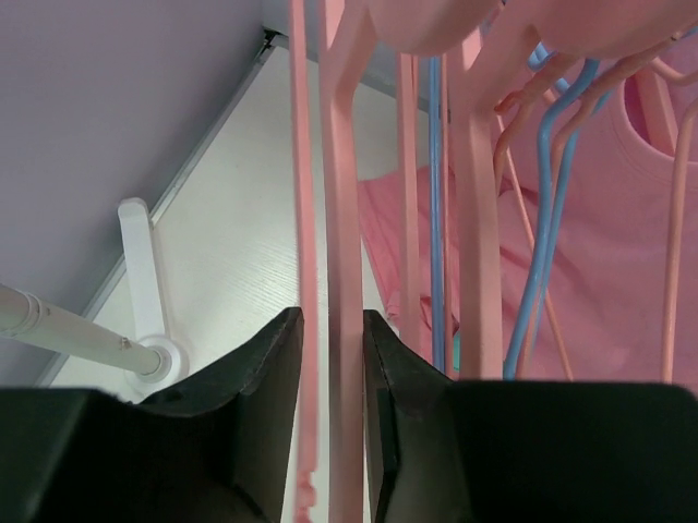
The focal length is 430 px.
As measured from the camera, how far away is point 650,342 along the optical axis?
10.49 inches

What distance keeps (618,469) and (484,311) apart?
0.083m

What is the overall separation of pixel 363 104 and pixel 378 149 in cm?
7.4

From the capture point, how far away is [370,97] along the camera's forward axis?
1.910ft

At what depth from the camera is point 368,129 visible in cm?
56.6

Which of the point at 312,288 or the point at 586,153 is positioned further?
the point at 312,288

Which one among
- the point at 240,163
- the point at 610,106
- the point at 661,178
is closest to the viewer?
the point at 661,178

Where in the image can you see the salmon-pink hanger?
(346,328)

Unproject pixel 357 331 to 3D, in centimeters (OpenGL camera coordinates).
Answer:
(0.4, -2.0, -13.2)

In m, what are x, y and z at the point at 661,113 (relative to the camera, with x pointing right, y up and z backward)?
(0.201, 0.098, -0.268)

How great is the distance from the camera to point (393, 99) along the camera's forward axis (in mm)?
586

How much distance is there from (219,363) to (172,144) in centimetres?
46.8

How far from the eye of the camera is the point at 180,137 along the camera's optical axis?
506 millimetres

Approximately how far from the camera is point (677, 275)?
0.250m

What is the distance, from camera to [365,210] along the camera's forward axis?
0.522 m

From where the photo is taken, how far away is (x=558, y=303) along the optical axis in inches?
14.22

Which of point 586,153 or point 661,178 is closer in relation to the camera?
point 661,178

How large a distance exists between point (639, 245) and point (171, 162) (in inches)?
18.85
